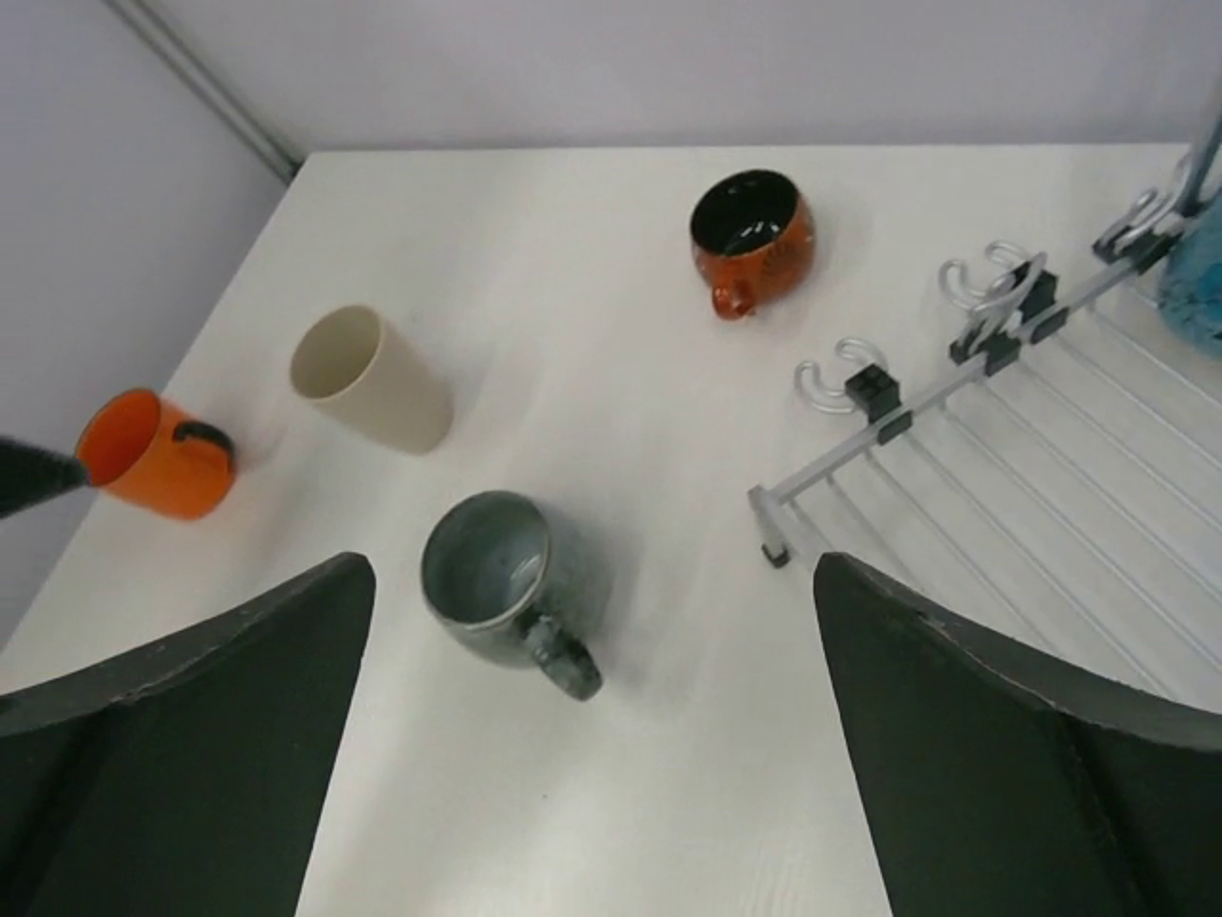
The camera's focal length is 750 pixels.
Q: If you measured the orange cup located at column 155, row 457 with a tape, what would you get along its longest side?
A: 0.119 m
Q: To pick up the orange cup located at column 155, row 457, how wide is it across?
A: 0.081 m
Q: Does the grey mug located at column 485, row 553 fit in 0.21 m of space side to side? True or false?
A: true
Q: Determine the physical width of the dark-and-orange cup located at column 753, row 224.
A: 0.078 m
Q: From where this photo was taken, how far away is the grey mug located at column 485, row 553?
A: 0.446 m
